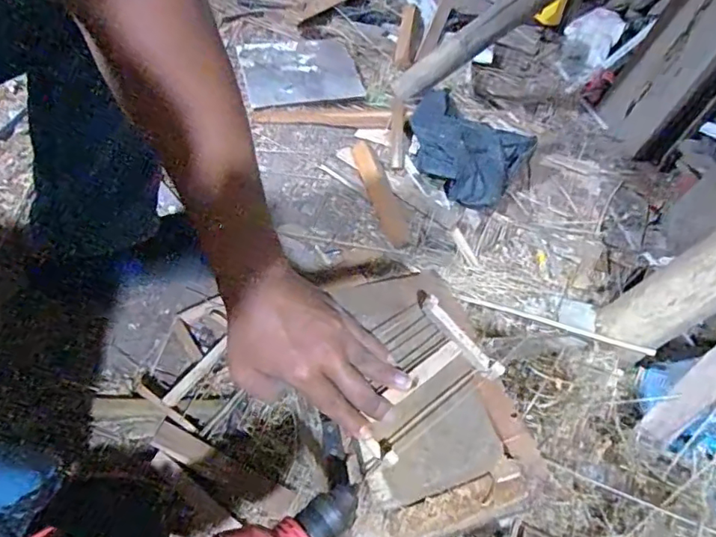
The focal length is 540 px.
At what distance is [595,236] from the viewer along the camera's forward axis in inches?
37.39

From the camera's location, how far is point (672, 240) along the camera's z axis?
0.964 meters

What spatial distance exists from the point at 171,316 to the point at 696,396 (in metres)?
0.693

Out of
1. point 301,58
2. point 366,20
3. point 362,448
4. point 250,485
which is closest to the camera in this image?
point 362,448

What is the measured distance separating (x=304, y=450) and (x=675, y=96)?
3.320 feet

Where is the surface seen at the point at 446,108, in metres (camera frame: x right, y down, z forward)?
(0.170, -0.309, 1.030)

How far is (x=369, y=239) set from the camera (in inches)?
34.10

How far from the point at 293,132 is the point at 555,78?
2.208ft

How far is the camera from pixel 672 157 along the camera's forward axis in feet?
3.497

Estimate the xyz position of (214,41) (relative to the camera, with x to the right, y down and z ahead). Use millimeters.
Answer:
(-103, -163, 386)

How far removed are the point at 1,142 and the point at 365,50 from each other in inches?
28.91

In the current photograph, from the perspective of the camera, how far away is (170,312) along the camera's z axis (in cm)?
76.9

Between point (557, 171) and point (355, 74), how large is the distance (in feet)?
1.511

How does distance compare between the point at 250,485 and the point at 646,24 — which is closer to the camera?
the point at 250,485

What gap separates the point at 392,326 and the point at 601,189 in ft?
2.307

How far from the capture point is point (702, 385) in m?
0.654

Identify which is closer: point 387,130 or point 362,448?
point 362,448

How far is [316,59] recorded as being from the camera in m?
1.149

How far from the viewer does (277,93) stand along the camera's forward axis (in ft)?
3.425

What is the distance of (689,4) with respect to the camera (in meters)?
1.078

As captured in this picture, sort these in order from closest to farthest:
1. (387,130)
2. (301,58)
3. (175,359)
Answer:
(175,359)
(387,130)
(301,58)

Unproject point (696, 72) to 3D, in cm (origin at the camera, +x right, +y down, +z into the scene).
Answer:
(66.8, -38.6, 105.4)

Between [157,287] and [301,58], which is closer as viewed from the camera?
[157,287]
